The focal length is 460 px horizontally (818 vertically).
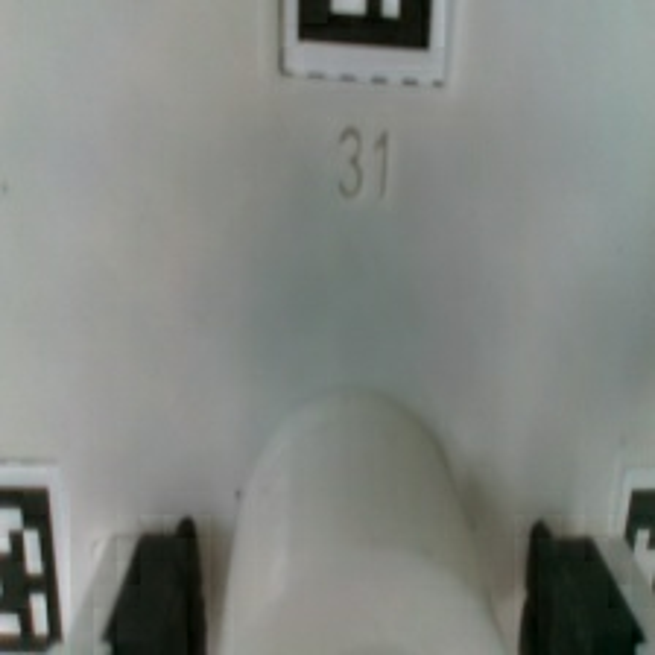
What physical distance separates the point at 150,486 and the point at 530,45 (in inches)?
2.83

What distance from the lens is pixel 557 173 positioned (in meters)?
0.072

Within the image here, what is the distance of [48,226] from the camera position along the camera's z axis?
69mm

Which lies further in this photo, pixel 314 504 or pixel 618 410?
pixel 618 410

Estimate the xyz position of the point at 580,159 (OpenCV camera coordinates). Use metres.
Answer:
(0.039, -0.014, 0.072)

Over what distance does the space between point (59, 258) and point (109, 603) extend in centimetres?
3.0

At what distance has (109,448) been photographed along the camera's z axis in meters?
0.077

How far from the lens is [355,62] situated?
0.067m

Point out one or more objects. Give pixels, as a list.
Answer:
- white rounded stub (358,513)

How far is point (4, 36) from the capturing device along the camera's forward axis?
0.063 meters

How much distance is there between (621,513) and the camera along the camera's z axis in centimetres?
8.7

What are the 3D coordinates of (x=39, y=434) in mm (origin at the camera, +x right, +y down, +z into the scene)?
(-47, 10, 75)

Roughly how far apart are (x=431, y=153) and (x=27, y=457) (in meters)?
0.071

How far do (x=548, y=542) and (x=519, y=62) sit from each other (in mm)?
47

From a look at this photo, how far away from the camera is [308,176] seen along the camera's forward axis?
70mm

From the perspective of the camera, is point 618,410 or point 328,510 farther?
point 618,410

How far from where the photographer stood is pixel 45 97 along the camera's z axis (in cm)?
6.5
